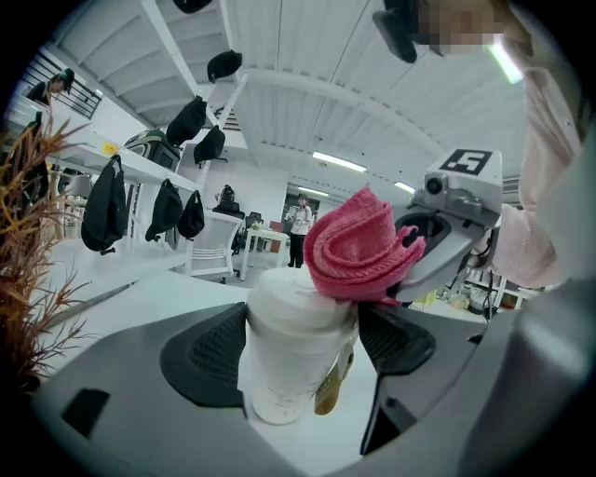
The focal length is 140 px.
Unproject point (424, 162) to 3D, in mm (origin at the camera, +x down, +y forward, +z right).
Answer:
(-1606, 2269, 2704)

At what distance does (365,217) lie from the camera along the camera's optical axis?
0.077 m

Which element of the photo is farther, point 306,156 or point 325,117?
point 306,156

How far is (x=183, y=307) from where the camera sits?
0.869 ft

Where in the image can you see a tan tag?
(329,386)

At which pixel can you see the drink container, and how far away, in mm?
(289, 364), 69 mm

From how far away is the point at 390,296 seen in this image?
0.080 meters

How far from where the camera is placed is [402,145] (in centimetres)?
209.1

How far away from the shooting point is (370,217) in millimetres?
75

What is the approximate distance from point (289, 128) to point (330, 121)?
2.921ft

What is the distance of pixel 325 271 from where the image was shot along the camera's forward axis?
0.074 metres

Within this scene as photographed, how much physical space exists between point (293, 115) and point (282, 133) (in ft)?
2.261

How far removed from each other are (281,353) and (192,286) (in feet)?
1.486

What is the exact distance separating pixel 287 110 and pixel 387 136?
1.876m

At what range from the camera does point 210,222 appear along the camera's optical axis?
35.56 inches

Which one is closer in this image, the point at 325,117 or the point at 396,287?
the point at 396,287

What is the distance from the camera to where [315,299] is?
0.076 meters

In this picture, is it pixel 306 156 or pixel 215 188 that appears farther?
pixel 215 188

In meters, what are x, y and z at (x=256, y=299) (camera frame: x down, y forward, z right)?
(0.038, 0.078, -0.026)
